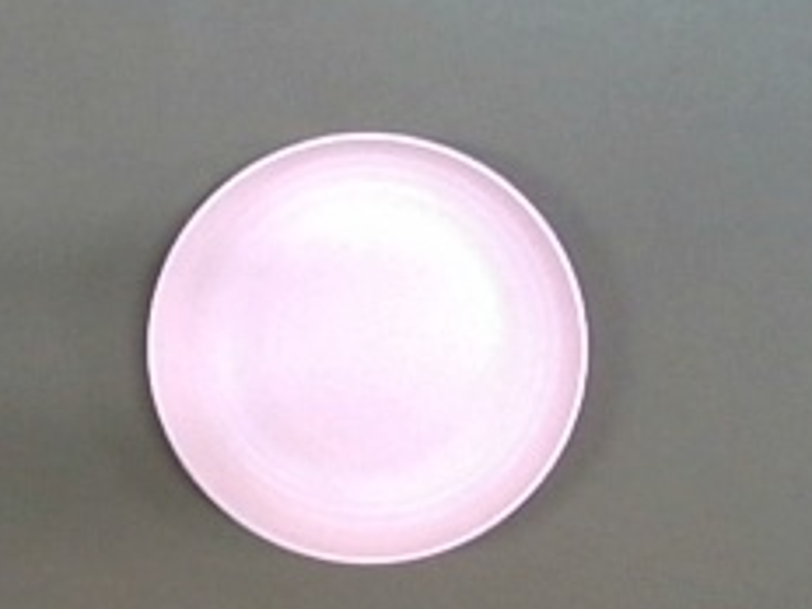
How broad is the pink plate? -> about 0.197 meters
I'd like the distance from the camera to the pink plate. -> about 0.622 meters
